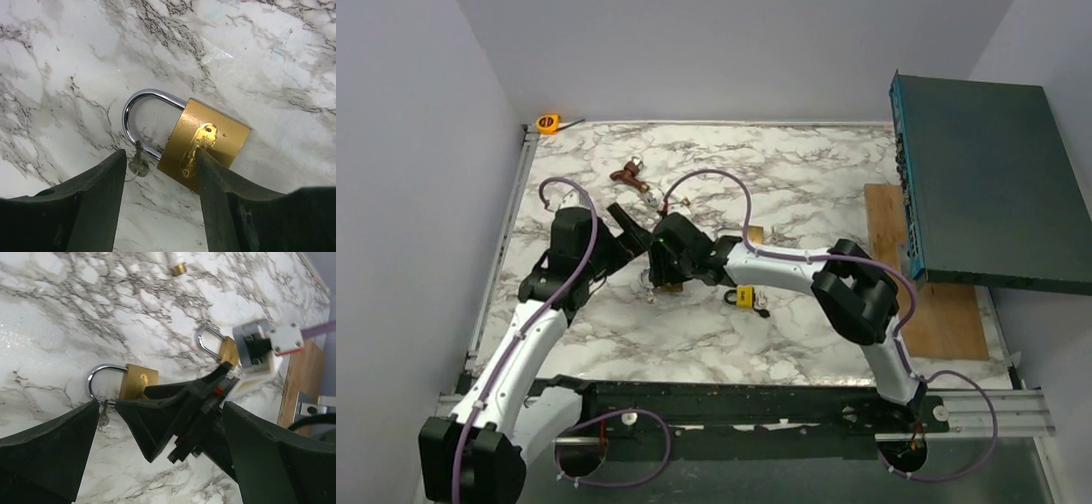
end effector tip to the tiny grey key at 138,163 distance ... 52 mm
